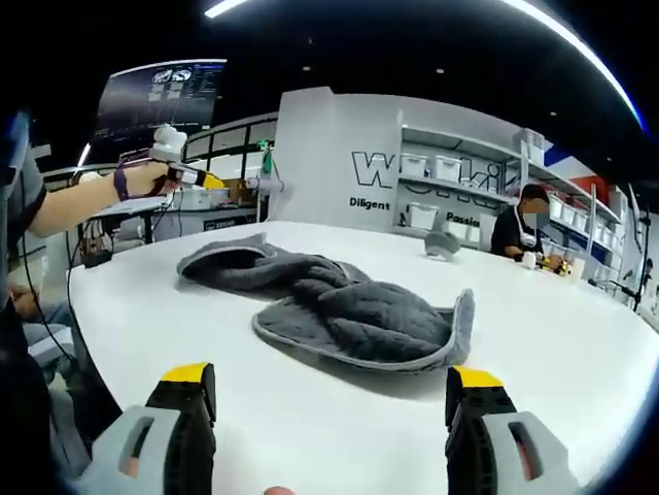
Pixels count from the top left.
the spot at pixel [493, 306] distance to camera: 0.31 m
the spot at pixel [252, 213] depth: 2.61 m
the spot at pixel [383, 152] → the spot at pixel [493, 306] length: 2.67 m
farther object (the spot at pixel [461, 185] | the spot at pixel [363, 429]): The spot at pixel [461, 185]
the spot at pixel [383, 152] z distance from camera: 2.47 m
